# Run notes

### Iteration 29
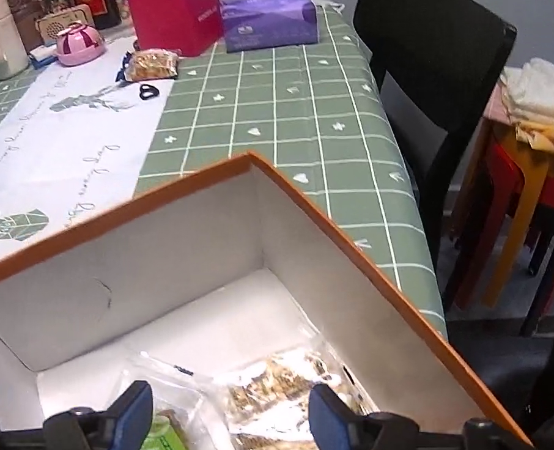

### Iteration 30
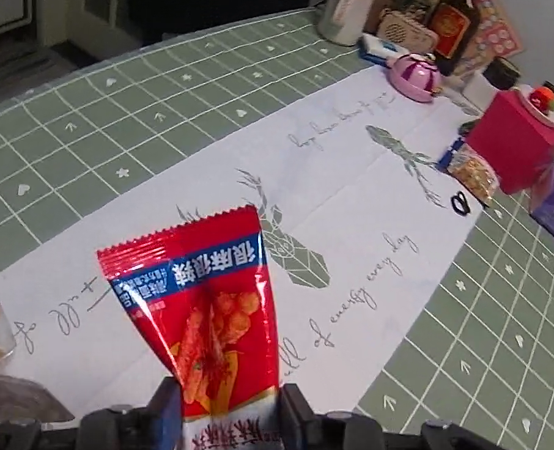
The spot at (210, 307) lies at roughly 14.6 cm from the camera.
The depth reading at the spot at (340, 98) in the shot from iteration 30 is 67.6 cm.
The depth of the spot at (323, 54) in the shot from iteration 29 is 67.8 cm.
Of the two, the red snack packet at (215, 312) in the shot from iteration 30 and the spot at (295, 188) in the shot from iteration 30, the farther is the spot at (295, 188) in the shot from iteration 30.
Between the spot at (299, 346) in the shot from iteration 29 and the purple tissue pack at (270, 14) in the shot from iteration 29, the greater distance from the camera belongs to the purple tissue pack at (270, 14) in the shot from iteration 29.
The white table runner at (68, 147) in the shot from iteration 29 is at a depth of 54.7 cm.
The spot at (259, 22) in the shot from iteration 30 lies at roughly 78.4 cm from the camera.
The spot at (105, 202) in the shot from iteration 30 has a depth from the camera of 42.4 cm.
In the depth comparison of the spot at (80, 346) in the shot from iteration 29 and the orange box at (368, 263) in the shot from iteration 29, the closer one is the orange box at (368, 263) in the shot from iteration 29.
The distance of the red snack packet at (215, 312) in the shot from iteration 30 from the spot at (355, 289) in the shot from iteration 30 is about 31.7 cm.
